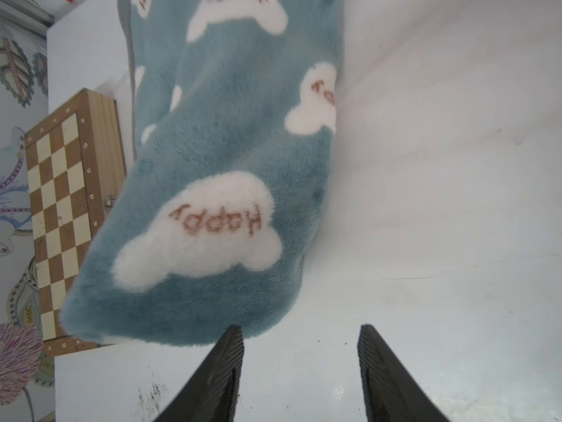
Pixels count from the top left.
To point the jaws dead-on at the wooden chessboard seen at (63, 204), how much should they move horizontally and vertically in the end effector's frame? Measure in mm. In the gripper's own frame, pointing the fingers straight at the wooden chessboard seen at (63, 204) calls for a shift of 251 millimetres to the left and 22 millimetres down.
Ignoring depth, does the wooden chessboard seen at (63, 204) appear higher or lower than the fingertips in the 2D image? The wooden chessboard seen at (63, 204) is higher in the 2D image.
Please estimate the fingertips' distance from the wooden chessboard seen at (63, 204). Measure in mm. Straight-line range from the fingertips to the wooden chessboard seen at (63, 204): 298 millimetres.
